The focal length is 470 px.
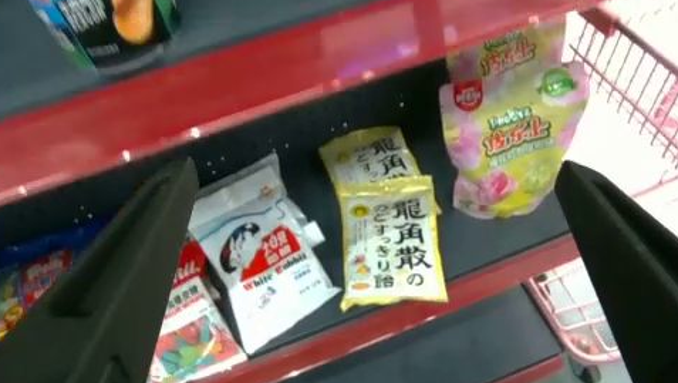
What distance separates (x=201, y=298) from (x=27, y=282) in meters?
0.259

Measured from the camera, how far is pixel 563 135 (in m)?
0.570

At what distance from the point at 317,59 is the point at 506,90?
348 mm

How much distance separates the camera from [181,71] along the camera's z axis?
9.69 inches

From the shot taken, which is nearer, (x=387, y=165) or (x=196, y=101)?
(x=196, y=101)

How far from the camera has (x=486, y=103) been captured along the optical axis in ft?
1.785

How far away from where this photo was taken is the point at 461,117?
551mm

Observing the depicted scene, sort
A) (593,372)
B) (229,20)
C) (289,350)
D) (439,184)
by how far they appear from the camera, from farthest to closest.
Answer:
(593,372) > (439,184) > (289,350) > (229,20)

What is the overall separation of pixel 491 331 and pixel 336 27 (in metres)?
0.841

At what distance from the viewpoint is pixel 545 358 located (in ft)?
2.941

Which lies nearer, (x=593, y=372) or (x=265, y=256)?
(x=265, y=256)

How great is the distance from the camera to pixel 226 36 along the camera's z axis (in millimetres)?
246

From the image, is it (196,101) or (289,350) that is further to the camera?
(289,350)

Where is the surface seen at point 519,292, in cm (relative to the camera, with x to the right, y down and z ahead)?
(38.1, 21.4, 98.1)

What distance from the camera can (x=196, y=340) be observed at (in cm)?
57.7

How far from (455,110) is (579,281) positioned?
2.354 feet

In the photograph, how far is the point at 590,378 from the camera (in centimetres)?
96.7

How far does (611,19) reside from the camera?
55.9 cm

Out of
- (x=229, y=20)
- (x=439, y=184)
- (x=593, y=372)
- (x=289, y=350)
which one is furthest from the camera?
(x=593, y=372)

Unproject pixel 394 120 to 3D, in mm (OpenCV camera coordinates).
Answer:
(90, -114, 760)

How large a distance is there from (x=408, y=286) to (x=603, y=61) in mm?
405

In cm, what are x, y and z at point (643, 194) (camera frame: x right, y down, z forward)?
(74.3, 0.7, 113.2)

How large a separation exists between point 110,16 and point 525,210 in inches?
22.16
